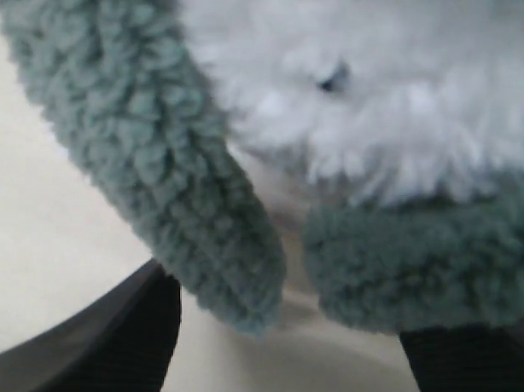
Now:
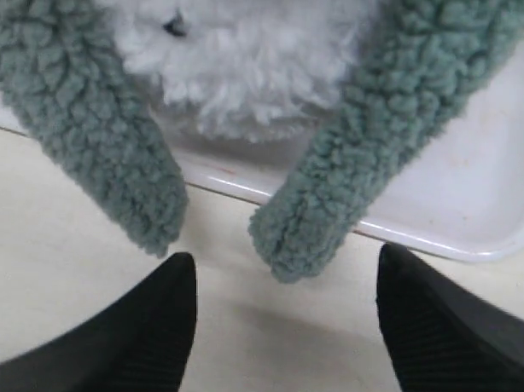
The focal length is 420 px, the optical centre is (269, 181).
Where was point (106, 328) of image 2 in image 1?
on the gripper
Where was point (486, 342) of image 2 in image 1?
on the gripper
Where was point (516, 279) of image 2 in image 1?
out of view
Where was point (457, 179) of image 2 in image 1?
out of view
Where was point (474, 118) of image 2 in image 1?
out of view
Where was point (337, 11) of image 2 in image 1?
out of view
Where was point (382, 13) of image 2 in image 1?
out of view
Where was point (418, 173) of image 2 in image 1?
out of view
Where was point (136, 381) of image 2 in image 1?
on the gripper
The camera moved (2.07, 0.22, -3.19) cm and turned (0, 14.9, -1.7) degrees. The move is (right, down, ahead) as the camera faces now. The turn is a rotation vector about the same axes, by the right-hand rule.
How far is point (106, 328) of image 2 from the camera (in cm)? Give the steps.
Match in image 1: it moves with the camera, so can't triangulate
Depth by eye ≈ 7.6 cm
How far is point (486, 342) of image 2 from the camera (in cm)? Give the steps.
Match in image 1: it moves with the camera, so can't triangulate
Depth by eye ≈ 6.7 cm
